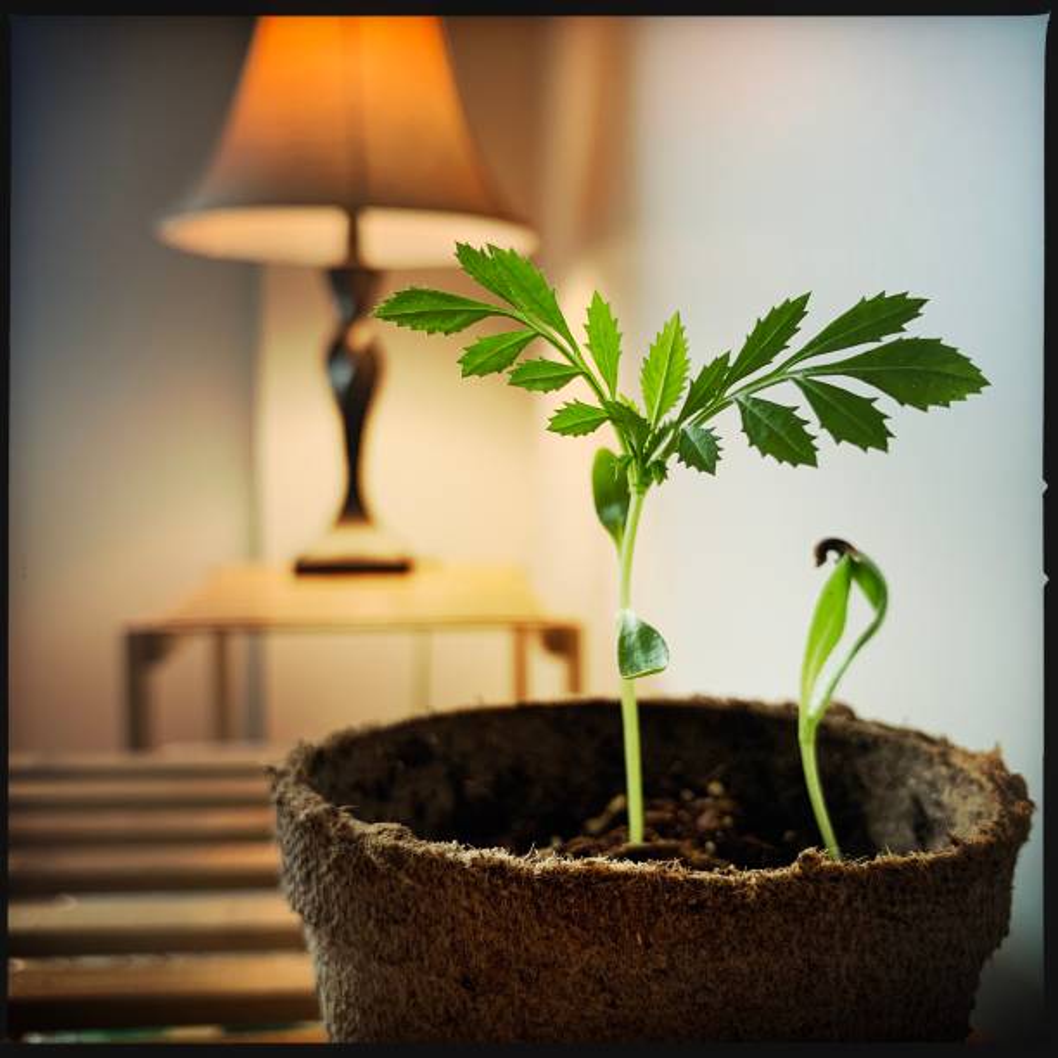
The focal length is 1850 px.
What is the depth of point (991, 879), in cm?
19.3
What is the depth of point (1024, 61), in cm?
21.5
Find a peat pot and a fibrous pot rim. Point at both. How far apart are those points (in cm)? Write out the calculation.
Peat pot: at (650, 927), depth ≈ 18.4 cm
Fibrous pot rim: at (590, 866), depth ≈ 18.4 cm
Difference in the image plane ≈ 0.9 cm
Depth difference = 18.4 - 18.4 = 0.0 cm
Distance = √(difference in the image plane² + depth difference²) = √(0.9² + 0.0²) = 0.9 cm
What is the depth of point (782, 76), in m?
0.267
